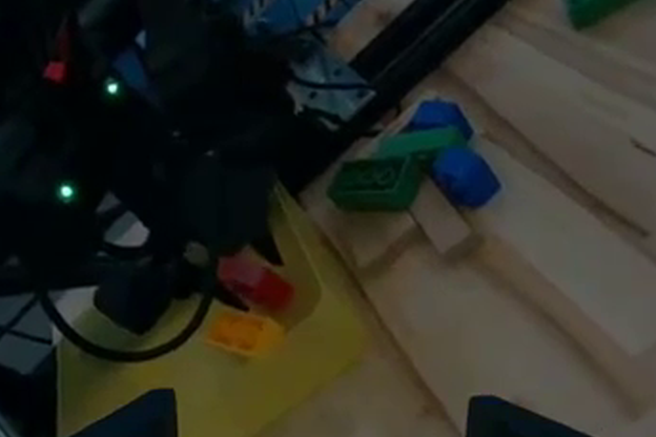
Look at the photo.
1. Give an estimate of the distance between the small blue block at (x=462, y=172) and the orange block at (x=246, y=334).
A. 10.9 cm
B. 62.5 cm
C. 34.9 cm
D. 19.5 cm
D. 19.5 cm
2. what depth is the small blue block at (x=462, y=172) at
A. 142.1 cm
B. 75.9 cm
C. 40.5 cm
C. 40.5 cm
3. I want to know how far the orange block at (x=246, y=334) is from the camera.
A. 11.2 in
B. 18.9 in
B. 18.9 in
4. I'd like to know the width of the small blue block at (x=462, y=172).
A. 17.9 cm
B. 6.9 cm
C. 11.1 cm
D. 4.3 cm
D. 4.3 cm
